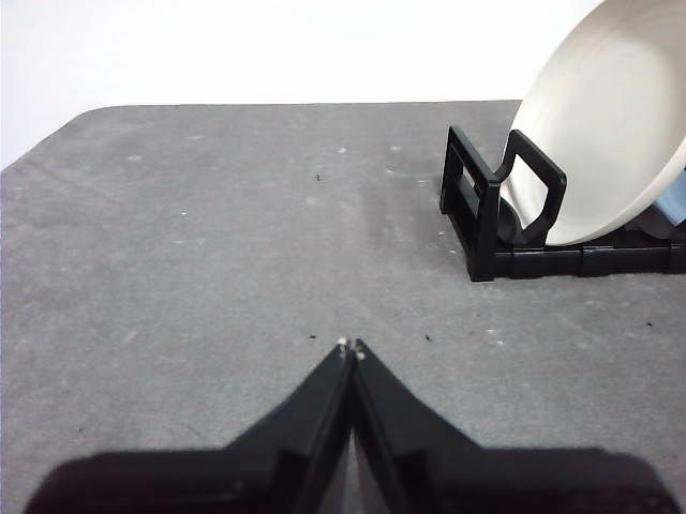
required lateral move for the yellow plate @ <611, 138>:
Right
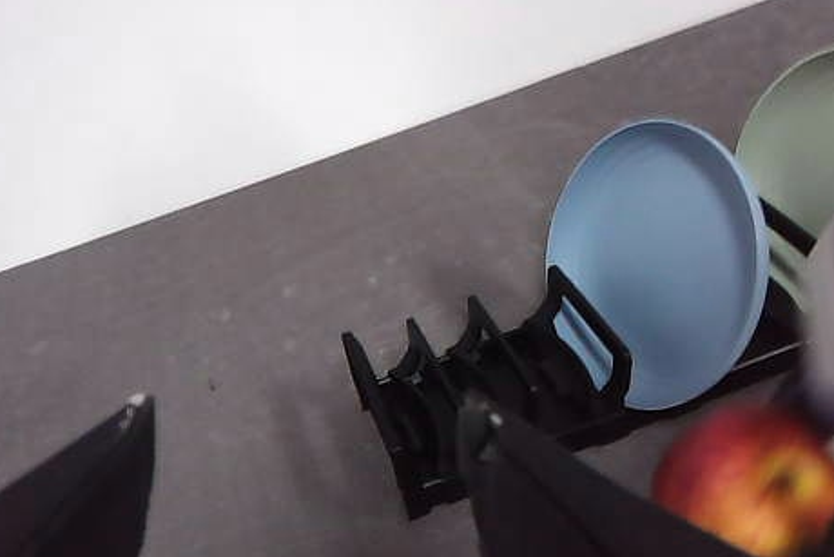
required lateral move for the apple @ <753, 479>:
Right
